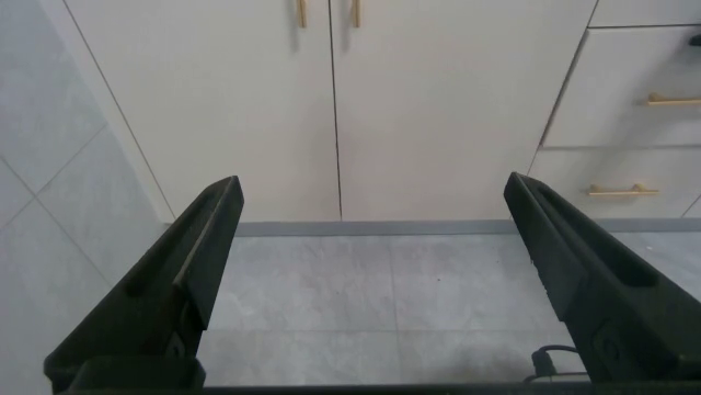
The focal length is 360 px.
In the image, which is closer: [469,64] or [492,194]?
[469,64]

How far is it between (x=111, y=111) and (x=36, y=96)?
0.465 feet

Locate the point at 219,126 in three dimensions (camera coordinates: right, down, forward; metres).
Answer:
(-0.267, -0.152, 0.720)

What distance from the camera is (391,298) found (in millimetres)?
894

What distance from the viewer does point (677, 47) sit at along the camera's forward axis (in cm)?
62.3

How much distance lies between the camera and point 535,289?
0.898 meters

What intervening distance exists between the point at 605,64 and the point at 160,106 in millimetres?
835

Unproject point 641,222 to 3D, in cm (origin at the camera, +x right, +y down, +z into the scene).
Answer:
(80.1, 5.6, 97.0)

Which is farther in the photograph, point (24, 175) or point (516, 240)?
point (516, 240)

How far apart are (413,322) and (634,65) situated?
682 mm

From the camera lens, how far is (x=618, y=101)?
2.267ft

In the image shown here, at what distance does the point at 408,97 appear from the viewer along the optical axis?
0.678 m

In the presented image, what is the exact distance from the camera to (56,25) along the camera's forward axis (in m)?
0.578

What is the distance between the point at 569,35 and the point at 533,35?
0.061 meters

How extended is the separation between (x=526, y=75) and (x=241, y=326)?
0.813 metres

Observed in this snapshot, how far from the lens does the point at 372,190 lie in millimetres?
849

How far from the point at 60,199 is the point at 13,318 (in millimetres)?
195

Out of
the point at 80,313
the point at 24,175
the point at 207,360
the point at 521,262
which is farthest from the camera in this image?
the point at 521,262

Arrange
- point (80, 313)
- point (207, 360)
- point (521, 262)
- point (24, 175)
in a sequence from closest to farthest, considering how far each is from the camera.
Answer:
1. point (24, 175)
2. point (80, 313)
3. point (207, 360)
4. point (521, 262)

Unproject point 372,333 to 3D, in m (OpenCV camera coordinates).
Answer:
(0.051, 0.306, 0.830)

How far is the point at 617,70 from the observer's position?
0.647 m

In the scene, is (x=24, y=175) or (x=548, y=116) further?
(x=548, y=116)

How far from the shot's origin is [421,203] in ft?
2.894
